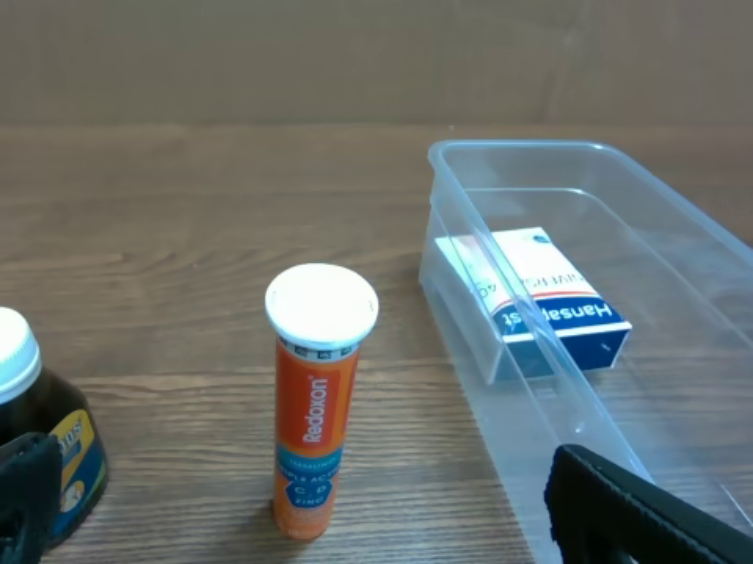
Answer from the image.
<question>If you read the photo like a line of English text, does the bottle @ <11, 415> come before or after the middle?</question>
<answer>before</answer>
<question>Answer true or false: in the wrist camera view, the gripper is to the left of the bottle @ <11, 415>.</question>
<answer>false</answer>
